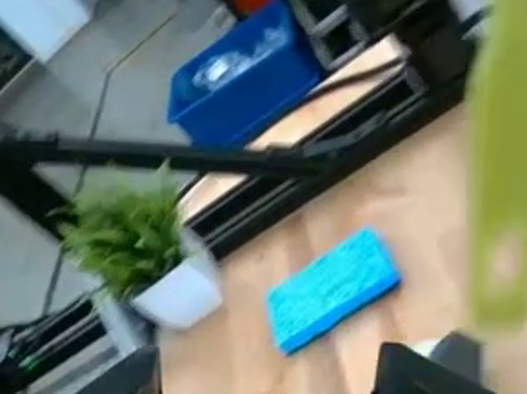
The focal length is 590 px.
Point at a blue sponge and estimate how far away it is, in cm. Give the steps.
Pixel: (351, 275)
Endpoints: (271, 328), (386, 252)
Apparent span = sqrt((386 - 271)^2 + (328 - 252)^2) = 138 px
Physical span: about 10.5 cm
Depth = focal length * physical span / apparent span = 590 * 10.5 / 138 = 44.9 cm
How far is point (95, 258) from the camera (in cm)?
50.3
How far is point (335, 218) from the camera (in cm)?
51.6
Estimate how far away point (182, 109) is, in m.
2.22
